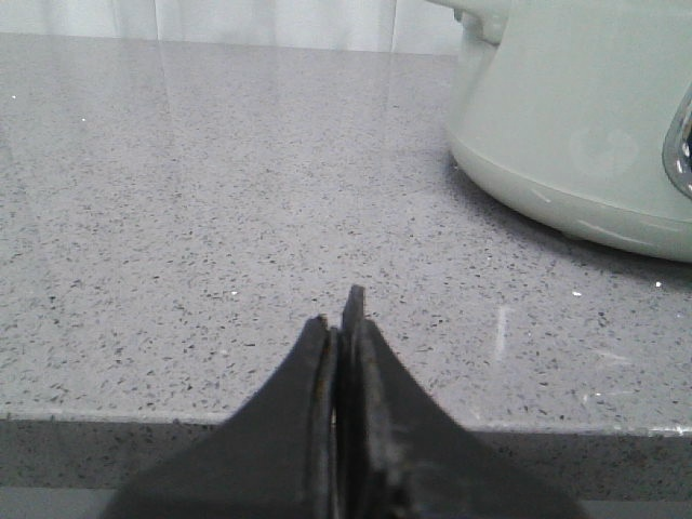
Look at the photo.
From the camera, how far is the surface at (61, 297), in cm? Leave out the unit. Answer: 23.2
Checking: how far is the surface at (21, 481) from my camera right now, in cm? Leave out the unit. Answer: 18.7
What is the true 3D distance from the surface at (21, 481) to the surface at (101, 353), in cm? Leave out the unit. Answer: 4.9
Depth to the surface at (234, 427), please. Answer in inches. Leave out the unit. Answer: 2.9
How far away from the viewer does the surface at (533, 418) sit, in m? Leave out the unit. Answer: 0.184
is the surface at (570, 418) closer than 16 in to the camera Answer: yes
